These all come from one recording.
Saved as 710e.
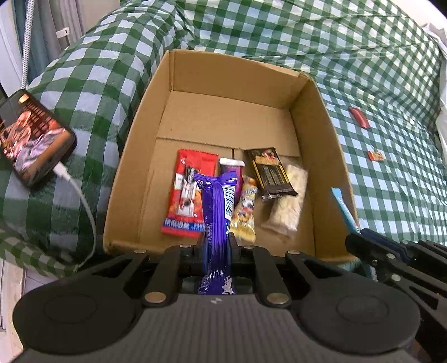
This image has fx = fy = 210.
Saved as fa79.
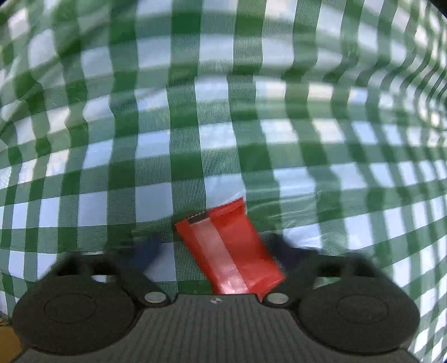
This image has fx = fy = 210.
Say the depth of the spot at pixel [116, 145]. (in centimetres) 18.3 cm.
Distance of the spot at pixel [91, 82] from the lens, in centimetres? 15.7 cm.
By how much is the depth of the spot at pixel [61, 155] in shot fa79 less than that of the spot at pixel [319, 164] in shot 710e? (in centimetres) 12.5 cm.
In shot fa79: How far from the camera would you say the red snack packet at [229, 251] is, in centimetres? 13.7 cm.
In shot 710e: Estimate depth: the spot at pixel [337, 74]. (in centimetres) 54.1 cm.
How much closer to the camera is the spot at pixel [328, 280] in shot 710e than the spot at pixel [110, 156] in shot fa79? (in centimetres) 11.5 cm.
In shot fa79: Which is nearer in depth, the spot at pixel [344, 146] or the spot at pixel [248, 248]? The spot at pixel [248, 248].
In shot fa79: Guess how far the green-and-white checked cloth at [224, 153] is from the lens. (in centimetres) 17.9 cm.
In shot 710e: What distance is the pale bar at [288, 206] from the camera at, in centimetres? 28.2 cm.
